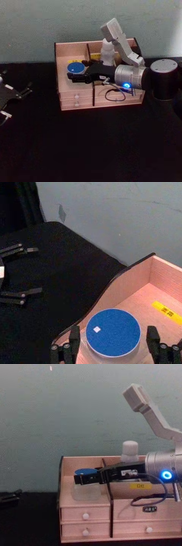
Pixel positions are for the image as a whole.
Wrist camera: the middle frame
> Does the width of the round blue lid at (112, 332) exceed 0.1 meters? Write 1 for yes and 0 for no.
0
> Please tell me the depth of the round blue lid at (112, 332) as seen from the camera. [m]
That's 0.149 meters.
